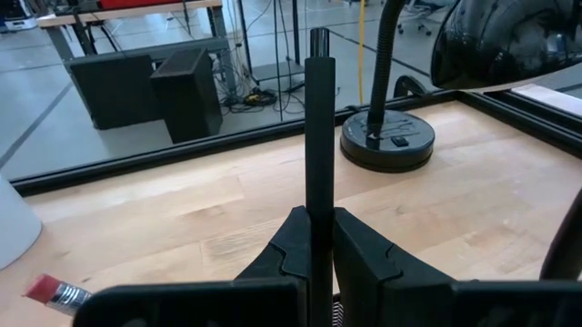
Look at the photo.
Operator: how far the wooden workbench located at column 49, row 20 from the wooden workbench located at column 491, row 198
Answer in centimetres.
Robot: In the real scene, the wooden workbench located at column 49, row 20 and the wooden workbench located at column 491, row 198 are separated by 266.1 centimeters, point to point.
